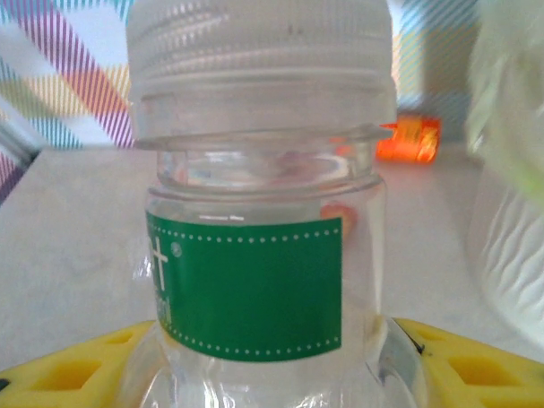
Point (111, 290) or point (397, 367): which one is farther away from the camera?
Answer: point (111, 290)
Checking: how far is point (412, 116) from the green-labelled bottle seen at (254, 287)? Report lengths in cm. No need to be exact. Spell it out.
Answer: forty-eight centimetres
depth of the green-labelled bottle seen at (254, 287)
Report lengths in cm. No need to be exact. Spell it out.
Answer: seven centimetres
